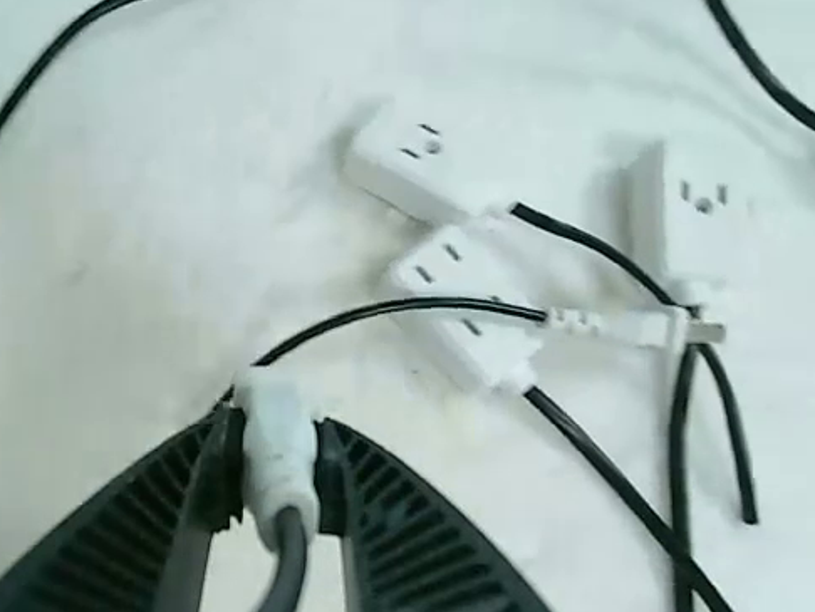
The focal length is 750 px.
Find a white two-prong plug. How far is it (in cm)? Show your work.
Position in the image: (272, 431)
Opposite edges: (245, 461), (318, 453)
Span in the image = √((318 - 245)² + (461 - 453)²) = 73 px
Actual span ≈ 1.3 cm
Depth = focal length · actual span / span in the image = 750 · 1.3 / 73 = 13.4 cm
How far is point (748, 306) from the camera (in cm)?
26.3
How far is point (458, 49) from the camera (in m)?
0.30
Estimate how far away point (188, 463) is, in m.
0.12
